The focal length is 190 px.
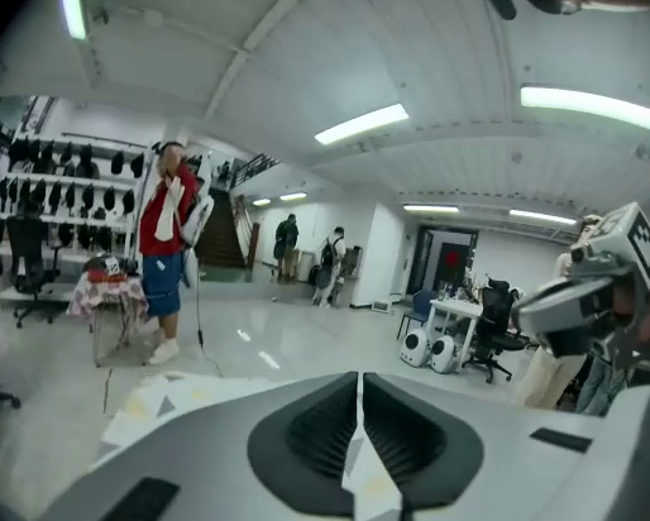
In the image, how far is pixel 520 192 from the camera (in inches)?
92.89

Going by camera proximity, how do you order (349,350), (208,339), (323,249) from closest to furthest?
(208,339)
(349,350)
(323,249)

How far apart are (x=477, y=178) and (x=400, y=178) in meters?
1.568

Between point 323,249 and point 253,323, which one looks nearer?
point 253,323

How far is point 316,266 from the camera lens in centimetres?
502.3

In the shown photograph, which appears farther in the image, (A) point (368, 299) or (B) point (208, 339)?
(A) point (368, 299)

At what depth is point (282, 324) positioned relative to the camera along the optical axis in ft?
9.037

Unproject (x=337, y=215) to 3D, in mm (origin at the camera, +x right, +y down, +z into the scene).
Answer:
(299, -1185, 5000)

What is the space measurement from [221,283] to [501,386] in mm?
4479

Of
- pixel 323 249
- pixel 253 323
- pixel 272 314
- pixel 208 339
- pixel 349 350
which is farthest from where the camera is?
pixel 323 249

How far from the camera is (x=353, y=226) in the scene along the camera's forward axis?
182.07 inches

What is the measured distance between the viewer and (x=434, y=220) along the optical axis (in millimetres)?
5230

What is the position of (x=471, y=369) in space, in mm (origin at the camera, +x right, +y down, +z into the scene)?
(1905, 1437, 1818)

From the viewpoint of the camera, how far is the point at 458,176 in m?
2.865

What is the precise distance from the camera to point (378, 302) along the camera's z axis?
4.412 meters

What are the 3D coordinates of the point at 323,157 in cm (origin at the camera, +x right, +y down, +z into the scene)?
(-7.9, -200.1, 355.2)

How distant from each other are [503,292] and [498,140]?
209.5cm

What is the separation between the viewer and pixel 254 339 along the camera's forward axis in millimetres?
2111

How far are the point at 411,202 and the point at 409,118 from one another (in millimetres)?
2572

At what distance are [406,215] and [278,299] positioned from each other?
4.161 metres

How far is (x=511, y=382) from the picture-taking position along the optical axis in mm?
1417

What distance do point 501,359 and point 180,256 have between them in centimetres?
442.9

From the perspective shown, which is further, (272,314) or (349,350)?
(272,314)
